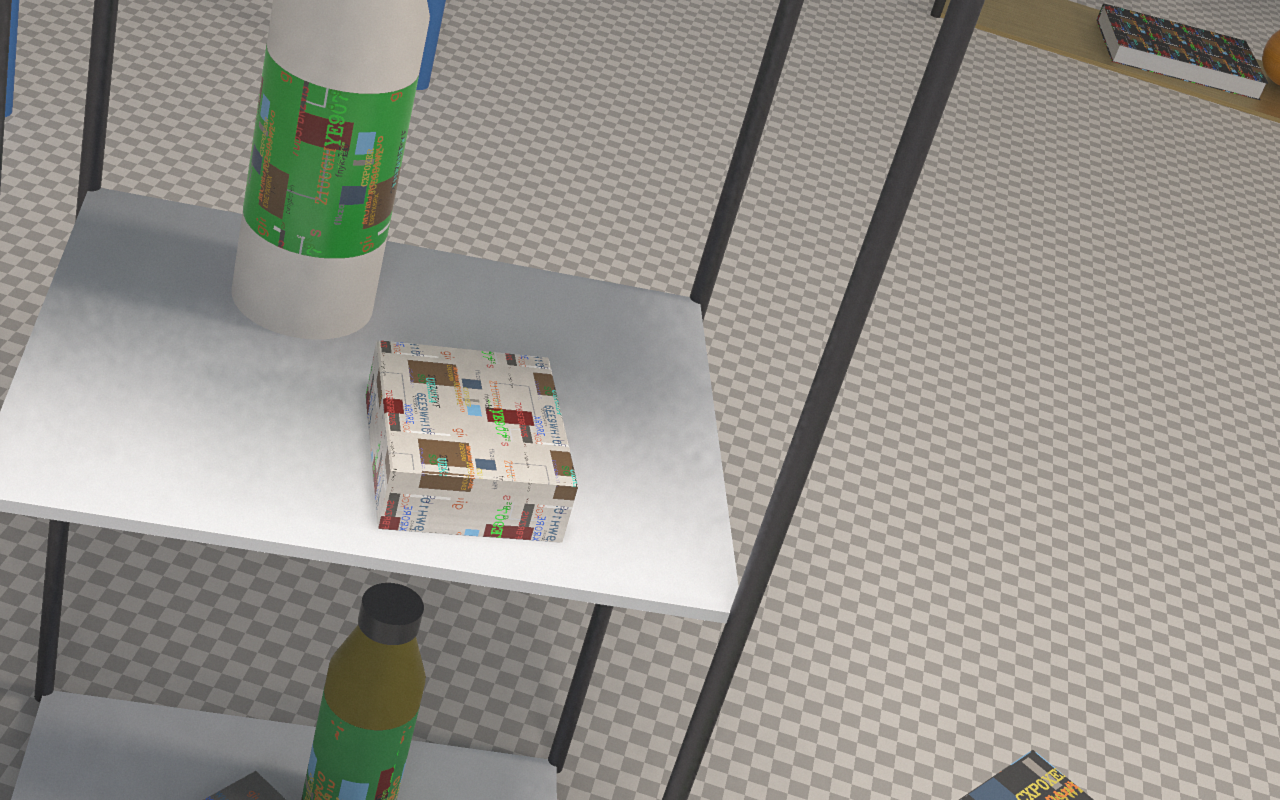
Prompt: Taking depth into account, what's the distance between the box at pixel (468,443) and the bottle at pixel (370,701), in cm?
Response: 25.3 cm

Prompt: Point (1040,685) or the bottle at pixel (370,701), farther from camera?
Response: Point (1040,685)

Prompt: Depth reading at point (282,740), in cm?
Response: 101.8 cm

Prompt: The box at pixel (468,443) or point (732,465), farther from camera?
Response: Point (732,465)

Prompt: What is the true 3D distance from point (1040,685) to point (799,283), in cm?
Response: 47.2 cm

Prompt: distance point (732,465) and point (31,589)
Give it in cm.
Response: 49.6 cm

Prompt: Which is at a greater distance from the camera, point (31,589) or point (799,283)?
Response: Point (799,283)

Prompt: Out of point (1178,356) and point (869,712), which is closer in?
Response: Point (869,712)

